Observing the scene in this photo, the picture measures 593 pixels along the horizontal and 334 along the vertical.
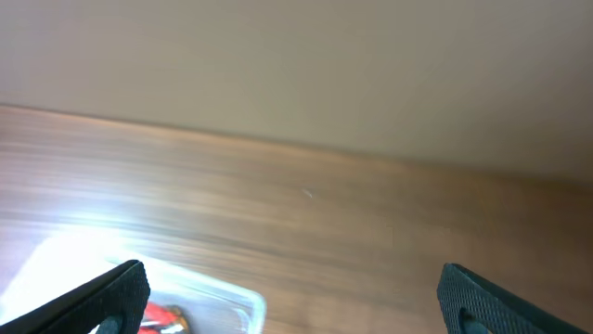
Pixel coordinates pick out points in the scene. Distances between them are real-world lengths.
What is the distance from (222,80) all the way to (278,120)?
0.426 ft

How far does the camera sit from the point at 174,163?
24.08 inches

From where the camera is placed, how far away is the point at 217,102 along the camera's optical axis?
574 mm

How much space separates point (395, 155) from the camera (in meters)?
0.623

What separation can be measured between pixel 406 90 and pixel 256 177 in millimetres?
318

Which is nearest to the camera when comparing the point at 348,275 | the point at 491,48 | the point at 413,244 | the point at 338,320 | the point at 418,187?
the point at 491,48

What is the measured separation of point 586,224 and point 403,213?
354 mm

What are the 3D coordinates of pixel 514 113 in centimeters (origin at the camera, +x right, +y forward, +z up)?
(35.0, 48.1, 8.6)

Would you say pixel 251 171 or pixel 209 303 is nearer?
pixel 209 303

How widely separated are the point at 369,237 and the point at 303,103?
0.885 feet

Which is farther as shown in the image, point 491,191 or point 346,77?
point 491,191

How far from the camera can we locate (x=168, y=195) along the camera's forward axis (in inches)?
22.54

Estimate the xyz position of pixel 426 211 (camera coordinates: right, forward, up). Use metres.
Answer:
(0.249, 0.577, -0.084)

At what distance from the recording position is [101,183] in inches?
22.84

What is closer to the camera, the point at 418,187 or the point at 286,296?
the point at 286,296

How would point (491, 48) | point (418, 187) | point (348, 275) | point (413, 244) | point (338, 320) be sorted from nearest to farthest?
point (491, 48) → point (338, 320) → point (348, 275) → point (413, 244) → point (418, 187)

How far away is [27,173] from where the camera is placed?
0.586 m

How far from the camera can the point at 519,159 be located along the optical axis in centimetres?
57.1

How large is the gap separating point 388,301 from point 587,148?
43.7 centimetres

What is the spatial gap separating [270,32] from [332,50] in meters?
0.093

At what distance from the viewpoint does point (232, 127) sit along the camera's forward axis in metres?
0.632

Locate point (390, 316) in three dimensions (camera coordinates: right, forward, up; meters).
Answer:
(0.149, 0.476, -0.237)

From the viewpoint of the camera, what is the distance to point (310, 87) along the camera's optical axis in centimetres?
50.5
